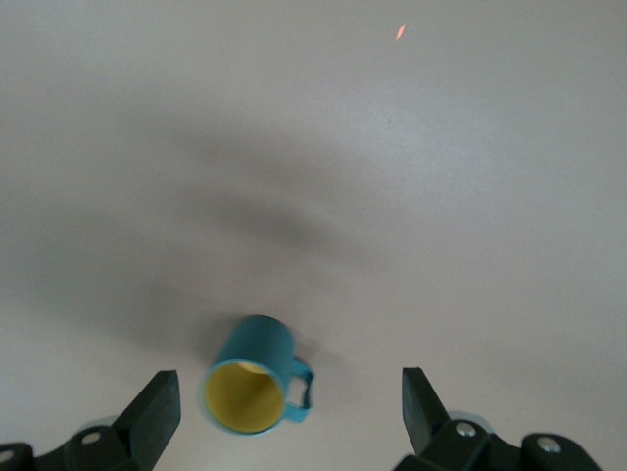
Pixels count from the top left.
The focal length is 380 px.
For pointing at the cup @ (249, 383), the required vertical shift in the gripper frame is down.
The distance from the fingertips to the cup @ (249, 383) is 11 in.
